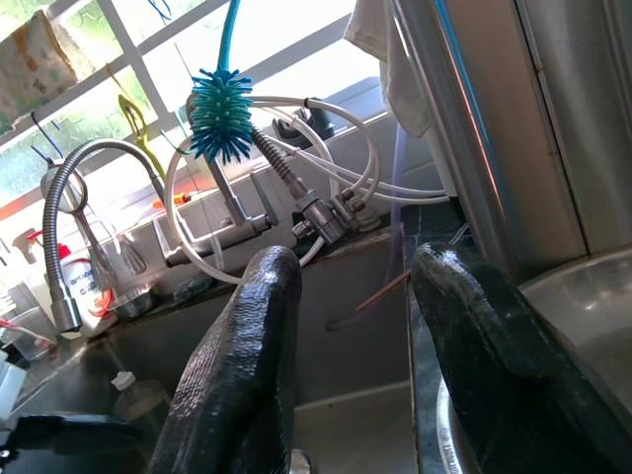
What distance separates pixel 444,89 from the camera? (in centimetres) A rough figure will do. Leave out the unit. 22
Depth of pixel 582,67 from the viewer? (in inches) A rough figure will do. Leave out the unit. 7
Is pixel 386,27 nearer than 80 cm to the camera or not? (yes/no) Yes
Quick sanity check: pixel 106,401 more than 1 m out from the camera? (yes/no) No
